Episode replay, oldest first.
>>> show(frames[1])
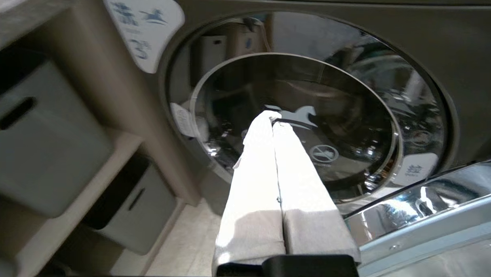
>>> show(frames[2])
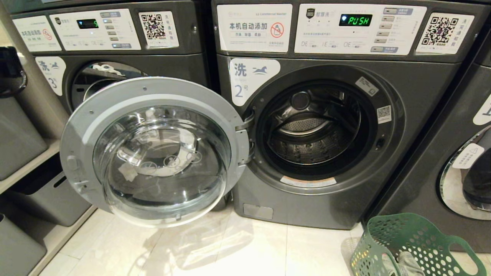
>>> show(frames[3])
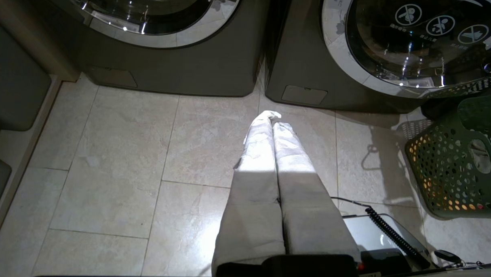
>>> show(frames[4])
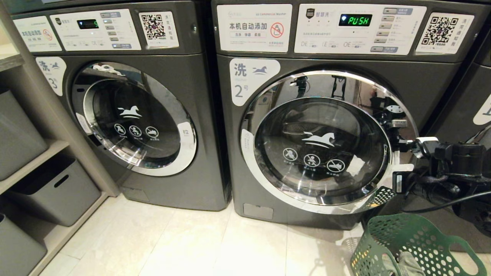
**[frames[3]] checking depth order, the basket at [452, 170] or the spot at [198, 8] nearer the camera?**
spot at [198, 8]

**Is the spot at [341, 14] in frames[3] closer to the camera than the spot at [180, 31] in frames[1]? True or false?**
false

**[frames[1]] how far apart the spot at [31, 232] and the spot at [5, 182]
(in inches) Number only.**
7.1

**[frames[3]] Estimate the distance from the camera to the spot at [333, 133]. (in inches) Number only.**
44.5

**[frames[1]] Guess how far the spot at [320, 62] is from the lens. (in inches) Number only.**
14.3

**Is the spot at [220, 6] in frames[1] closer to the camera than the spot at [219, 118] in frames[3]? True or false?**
true

